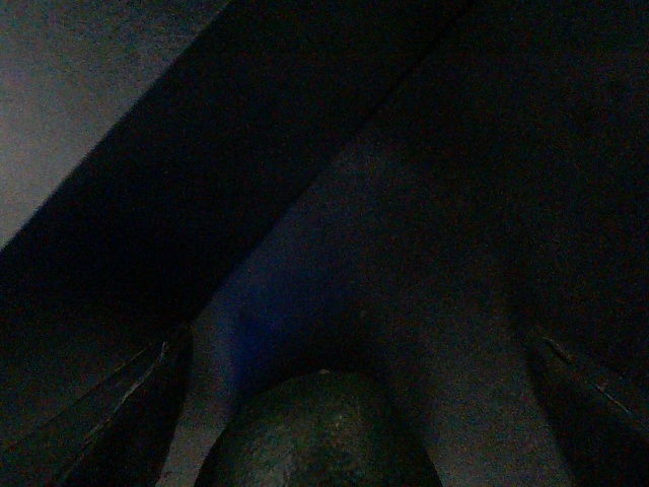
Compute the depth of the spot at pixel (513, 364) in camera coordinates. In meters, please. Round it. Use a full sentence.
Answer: The depth of the spot at pixel (513, 364) is 0.11 m.
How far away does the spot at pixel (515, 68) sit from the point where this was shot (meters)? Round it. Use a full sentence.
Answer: From the viewpoint of this photo, the spot at pixel (515, 68) is 0.13 m away.
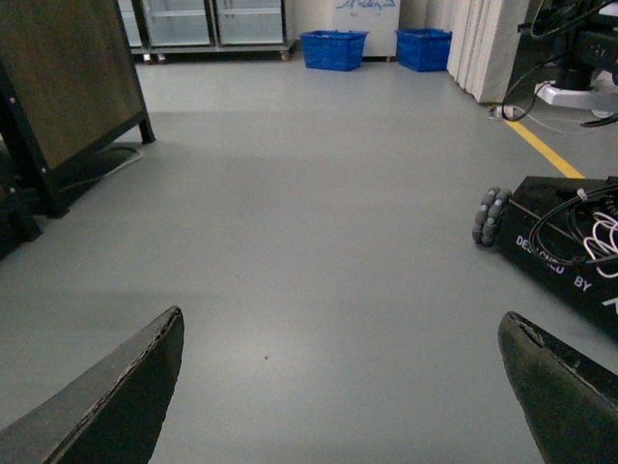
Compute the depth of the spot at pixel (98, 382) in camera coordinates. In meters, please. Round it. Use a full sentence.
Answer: The depth of the spot at pixel (98, 382) is 0.07 m.
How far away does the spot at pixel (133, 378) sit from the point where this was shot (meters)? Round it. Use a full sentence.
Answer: From the viewpoint of this photo, the spot at pixel (133, 378) is 0.07 m away.
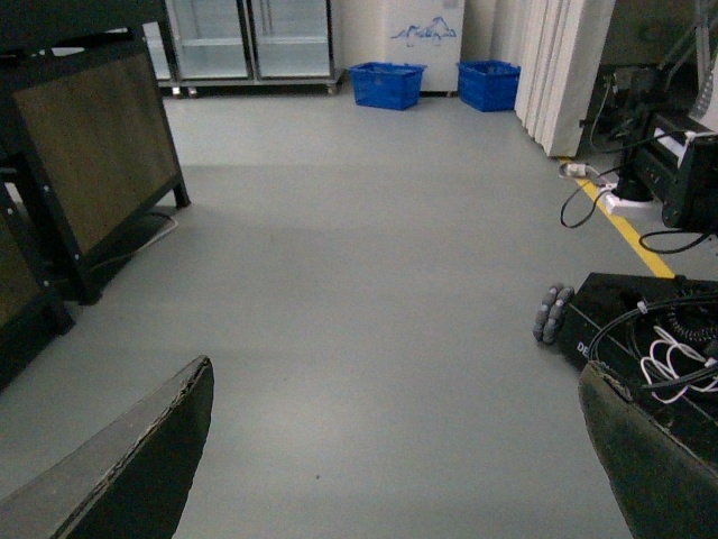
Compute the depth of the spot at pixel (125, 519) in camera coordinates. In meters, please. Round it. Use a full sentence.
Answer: The depth of the spot at pixel (125, 519) is 0.07 m.
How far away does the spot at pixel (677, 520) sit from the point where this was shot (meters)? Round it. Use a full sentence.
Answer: From the viewpoint of this photo, the spot at pixel (677, 520) is 0.07 m away.
